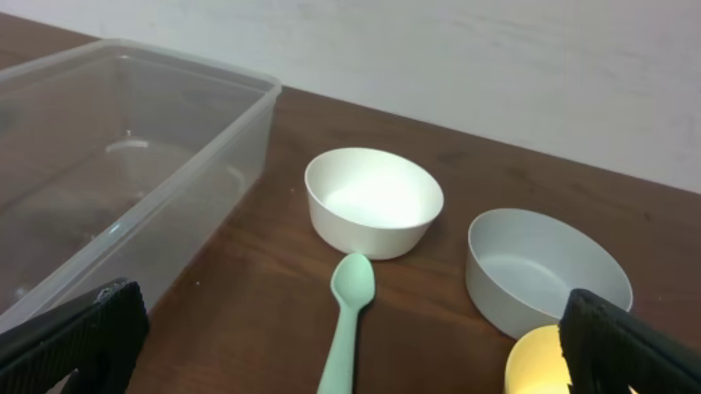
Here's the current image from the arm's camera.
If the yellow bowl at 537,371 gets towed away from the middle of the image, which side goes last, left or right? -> Left
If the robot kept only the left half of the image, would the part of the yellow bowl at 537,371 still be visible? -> No
